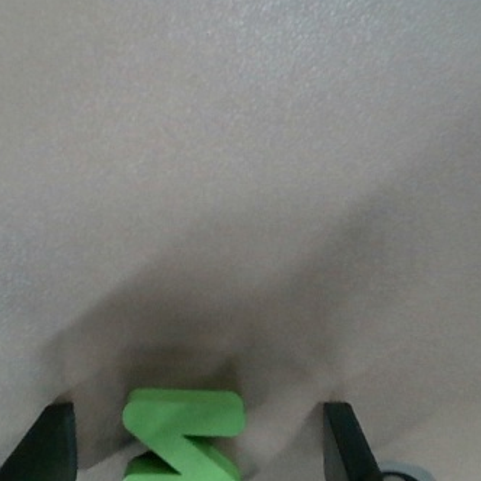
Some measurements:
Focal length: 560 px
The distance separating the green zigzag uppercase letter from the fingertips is 0.8 inches.
